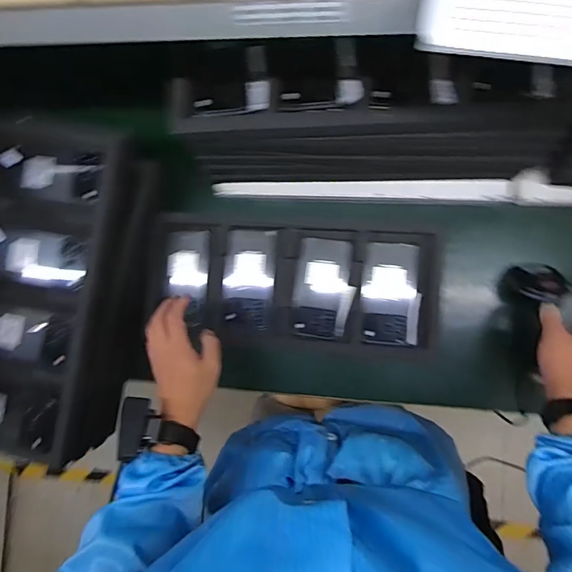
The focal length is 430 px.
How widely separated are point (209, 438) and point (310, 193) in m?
0.59

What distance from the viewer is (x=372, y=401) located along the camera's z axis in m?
0.77

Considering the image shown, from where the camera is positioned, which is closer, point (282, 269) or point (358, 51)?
point (358, 51)

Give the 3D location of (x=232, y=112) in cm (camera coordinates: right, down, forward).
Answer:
(-6.5, -21.0, 51.6)

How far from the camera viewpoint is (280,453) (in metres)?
0.54

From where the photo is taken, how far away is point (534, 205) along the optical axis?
25.28 inches

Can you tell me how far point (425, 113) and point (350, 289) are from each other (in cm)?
27.4

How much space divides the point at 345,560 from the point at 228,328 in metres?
0.45

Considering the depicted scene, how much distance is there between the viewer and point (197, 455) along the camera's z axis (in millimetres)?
509

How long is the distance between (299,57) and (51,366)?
537 mm

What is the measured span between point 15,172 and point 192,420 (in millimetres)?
435

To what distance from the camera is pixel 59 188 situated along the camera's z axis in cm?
60.8

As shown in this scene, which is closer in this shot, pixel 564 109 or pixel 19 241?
pixel 564 109

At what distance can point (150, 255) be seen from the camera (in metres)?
0.68

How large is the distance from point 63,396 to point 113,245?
0.721 feet

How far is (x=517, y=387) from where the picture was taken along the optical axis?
0.66 meters

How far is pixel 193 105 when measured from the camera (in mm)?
512

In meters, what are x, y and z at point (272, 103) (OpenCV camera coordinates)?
(-0.016, -0.216, 0.504)

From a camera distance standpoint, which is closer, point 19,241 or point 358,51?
point 358,51

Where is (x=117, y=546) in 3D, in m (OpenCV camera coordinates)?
(-0.162, 0.250, 0.407)

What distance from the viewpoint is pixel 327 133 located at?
0.51 meters
